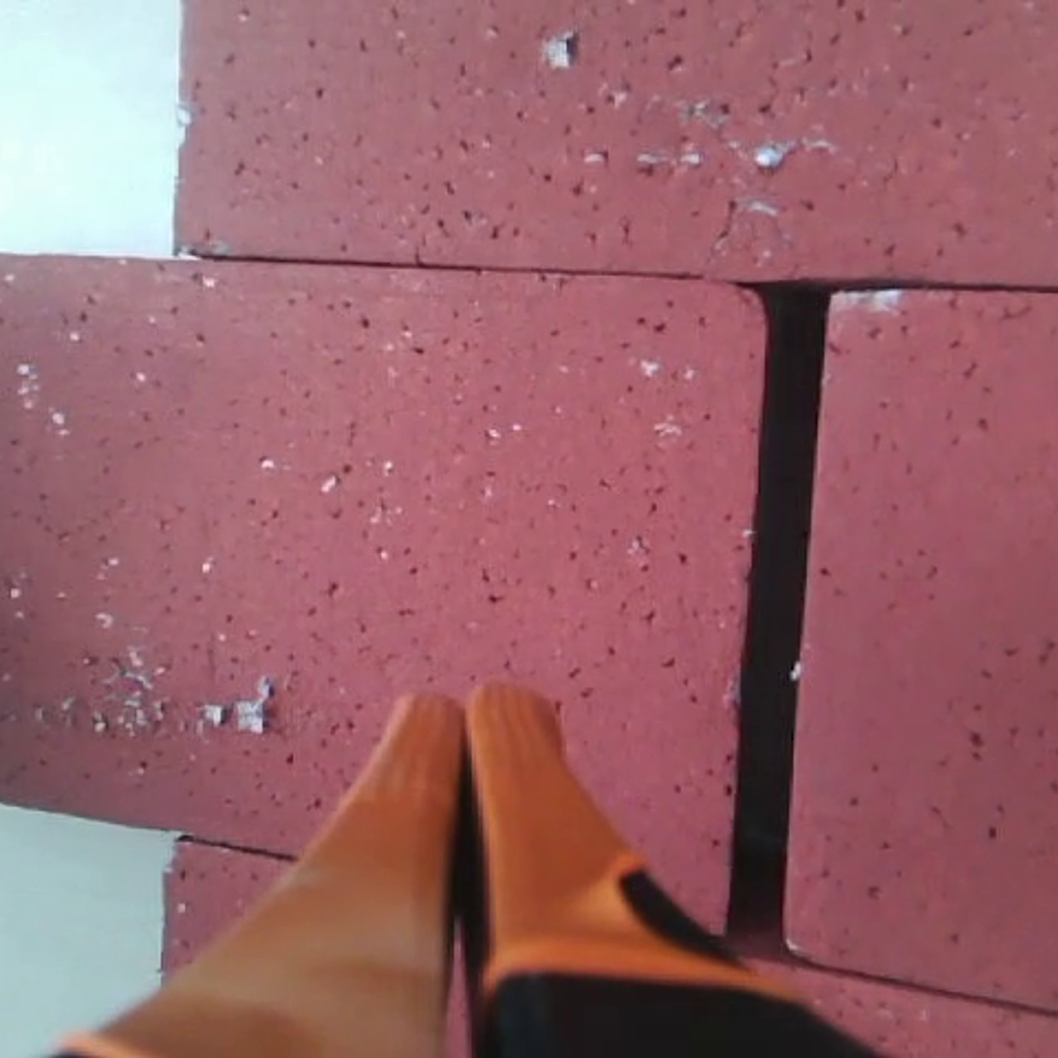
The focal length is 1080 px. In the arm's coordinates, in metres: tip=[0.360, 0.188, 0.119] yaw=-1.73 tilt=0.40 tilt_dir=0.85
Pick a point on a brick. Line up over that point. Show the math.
Brick: pixel (990, 783)
Spot straight below the gripper: (620, 592)
Gap right in the picture: about 0.064 m
Gap up in the picture: about -0.026 m
Picture right, in the arm's axes = (cos(yaw), sin(yaw)) = (cos(-1.73), sin(-1.73)) = (-0.159, -0.987)
Picture up, in the arm's axes = (-sin(yaw), cos(yaw)) = (0.987, -0.159)
Move = gap right * picture right + gap up * picture up = 0.064 * (-0.159, -0.987) + (-0.026) * (0.987, -0.159) = (-0.036, -0.059) m
Target = tip + move = (0.360, 0.188) + (-0.036, -0.059) = (0.324, 0.129) m
Distance to move = sqrt((-0.036)^2 + (-0.059)^2) = 0.069 m
Lined up already (within 0.02 m)? 0.069 >= 0.02, so no
